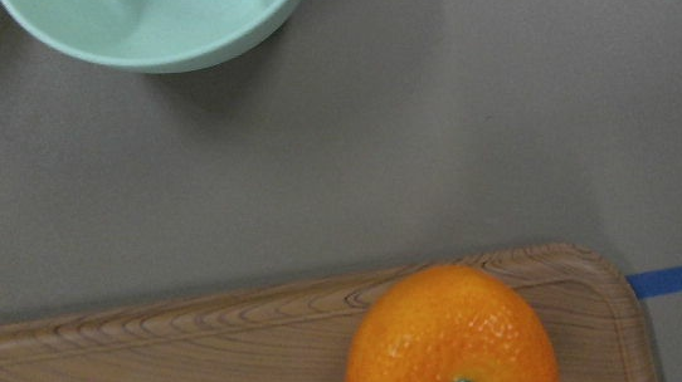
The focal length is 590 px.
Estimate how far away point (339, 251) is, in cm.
24.8
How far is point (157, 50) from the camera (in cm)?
25.4
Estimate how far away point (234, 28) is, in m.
0.263
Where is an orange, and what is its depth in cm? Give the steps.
Position in the image: (451, 336)
Edge pixels: (355, 334), (546, 334)
Span in the image = 546 − 355 = 191 px
True span ≈ 6.3 cm
Depth = focal length × true span / span in the image = 590 × 6.3 / 191 = 19.5 cm
